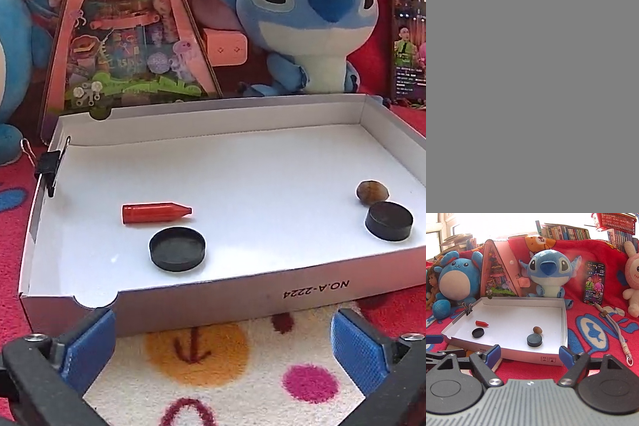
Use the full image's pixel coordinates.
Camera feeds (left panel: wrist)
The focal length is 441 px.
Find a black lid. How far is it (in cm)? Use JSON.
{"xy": [177, 250], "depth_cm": 25.9}
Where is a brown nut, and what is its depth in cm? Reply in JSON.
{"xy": [371, 191], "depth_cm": 30.7}
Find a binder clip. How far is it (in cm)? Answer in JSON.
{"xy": [48, 167], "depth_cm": 28.0}
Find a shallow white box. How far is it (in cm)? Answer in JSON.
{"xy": [288, 294], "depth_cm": 21.7}
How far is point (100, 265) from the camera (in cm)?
25.1
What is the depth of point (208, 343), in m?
0.21
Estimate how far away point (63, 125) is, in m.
0.36
